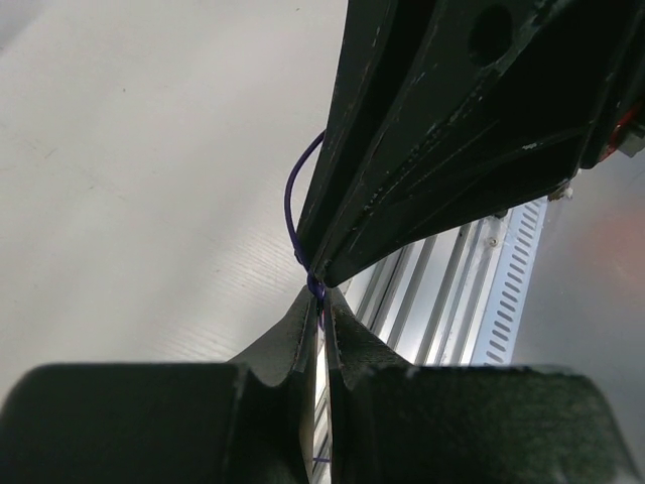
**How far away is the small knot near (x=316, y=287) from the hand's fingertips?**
Roughly 2.2 cm

